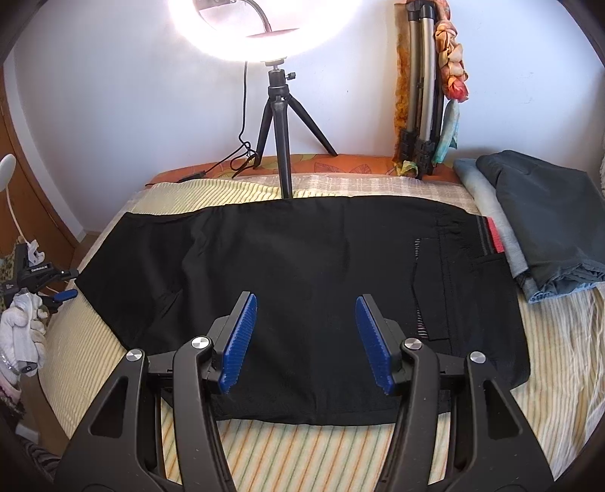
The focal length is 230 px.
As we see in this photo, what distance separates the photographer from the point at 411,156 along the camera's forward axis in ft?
1.106

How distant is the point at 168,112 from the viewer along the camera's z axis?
1.349ft

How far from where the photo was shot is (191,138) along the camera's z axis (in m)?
0.461

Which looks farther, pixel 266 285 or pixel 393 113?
pixel 393 113

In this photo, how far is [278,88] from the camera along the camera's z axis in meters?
0.288

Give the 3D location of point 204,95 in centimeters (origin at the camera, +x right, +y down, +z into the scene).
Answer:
(-20.0, -29.0, 37.7)

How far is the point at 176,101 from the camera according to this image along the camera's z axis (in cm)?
39.1

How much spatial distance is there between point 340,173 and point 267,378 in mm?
310

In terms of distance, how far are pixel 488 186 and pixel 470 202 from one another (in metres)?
0.040

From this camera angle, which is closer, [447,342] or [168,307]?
[447,342]

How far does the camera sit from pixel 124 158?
53.6 centimetres

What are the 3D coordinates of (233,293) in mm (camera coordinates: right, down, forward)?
(-71, 53, 227)

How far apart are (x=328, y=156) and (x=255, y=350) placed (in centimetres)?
36.6

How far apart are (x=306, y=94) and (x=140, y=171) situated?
1.793 feet

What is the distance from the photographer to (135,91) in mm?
368

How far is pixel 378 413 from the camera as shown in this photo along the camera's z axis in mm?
138
